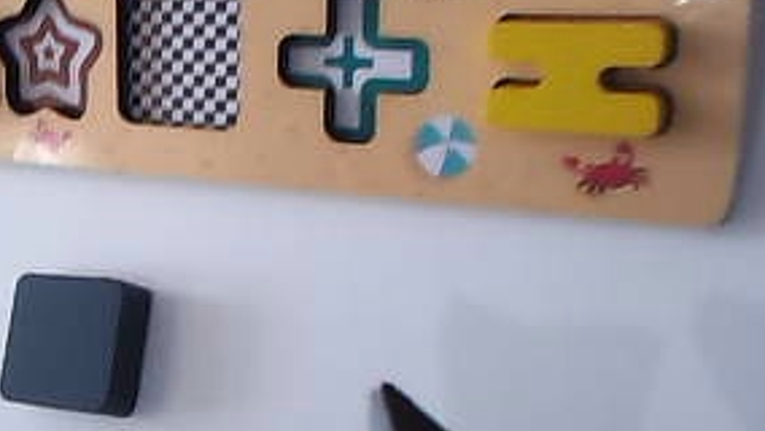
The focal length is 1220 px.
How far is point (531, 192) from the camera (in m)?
0.256
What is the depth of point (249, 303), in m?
0.289
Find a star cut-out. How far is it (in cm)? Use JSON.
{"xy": [52, 49], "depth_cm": 31.7}
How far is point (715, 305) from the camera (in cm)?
24.3
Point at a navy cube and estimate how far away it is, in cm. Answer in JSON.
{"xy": [82, 327], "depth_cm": 29.3}
